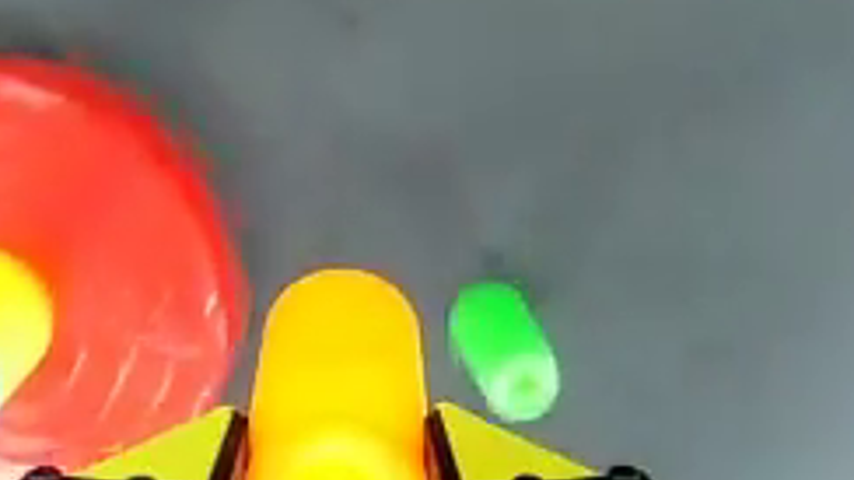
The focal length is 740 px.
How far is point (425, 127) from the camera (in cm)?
24.3
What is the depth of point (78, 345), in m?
0.231
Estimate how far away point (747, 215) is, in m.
0.255
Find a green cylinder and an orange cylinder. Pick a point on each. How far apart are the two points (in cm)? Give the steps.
Green cylinder: pixel (498, 345), depth: about 22.0 cm
Orange cylinder: pixel (337, 408), depth: about 9.9 cm
Gap across the image: about 5.1 cm
Depth gap = 22.0 - 9.9 = 12.1 cm
Straight-line distance = sqrt(gap across the image^2 + depth gap^2) = sqrt(5.1^2 + 12.1^2) = 13.1 cm
